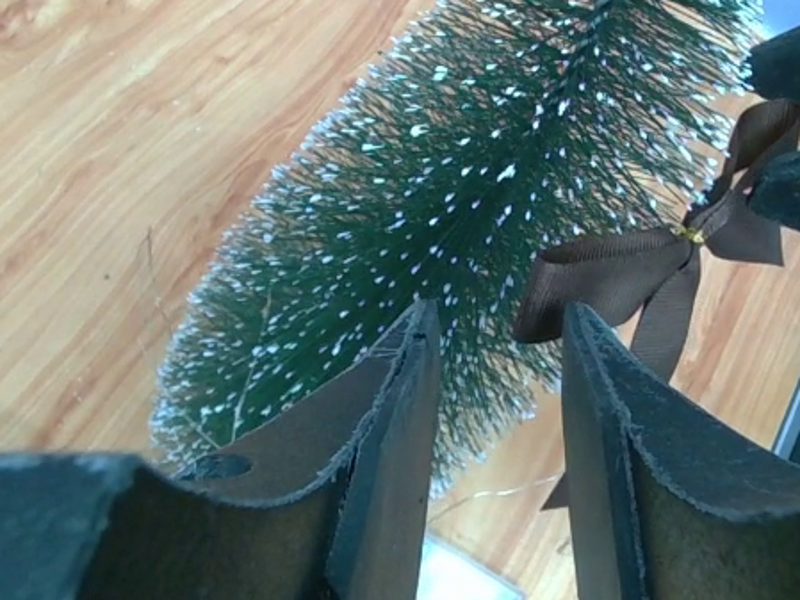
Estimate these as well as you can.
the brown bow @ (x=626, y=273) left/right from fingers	Right 1 inch.
